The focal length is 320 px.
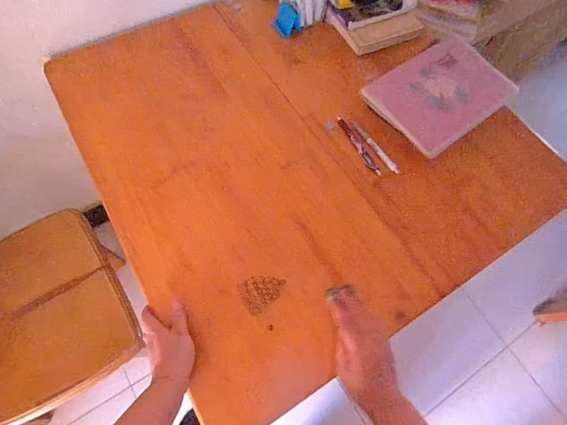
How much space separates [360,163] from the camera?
1.969 ft

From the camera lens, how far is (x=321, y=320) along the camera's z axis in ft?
1.584

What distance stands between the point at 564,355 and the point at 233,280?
1314 mm

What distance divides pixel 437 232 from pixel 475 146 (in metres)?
0.184

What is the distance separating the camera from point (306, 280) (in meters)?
0.508

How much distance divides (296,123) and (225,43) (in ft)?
0.863

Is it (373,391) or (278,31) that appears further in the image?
(278,31)

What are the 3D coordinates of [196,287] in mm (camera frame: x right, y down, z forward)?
(-135, 116, 498)

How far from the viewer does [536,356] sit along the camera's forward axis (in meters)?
1.209

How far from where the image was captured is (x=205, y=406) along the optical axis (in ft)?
1.422

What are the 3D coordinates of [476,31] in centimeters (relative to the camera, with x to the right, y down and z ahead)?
(46.8, -43.9, 79.2)

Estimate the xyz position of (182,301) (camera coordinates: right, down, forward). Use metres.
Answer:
(-0.152, 0.133, 0.485)

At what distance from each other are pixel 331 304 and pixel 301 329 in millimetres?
57

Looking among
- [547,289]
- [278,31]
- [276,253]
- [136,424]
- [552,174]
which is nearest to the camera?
[136,424]

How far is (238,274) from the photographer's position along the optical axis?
0.511 m

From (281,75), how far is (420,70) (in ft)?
0.914

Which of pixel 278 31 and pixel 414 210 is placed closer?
pixel 414 210

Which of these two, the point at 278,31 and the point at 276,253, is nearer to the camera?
the point at 276,253

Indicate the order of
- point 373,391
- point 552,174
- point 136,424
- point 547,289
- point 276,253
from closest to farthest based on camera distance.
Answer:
point 136,424 < point 373,391 < point 276,253 < point 552,174 < point 547,289

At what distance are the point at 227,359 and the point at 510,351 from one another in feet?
4.206

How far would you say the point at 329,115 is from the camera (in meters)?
0.640

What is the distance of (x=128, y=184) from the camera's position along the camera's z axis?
0.556 m

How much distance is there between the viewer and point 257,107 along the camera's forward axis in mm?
647
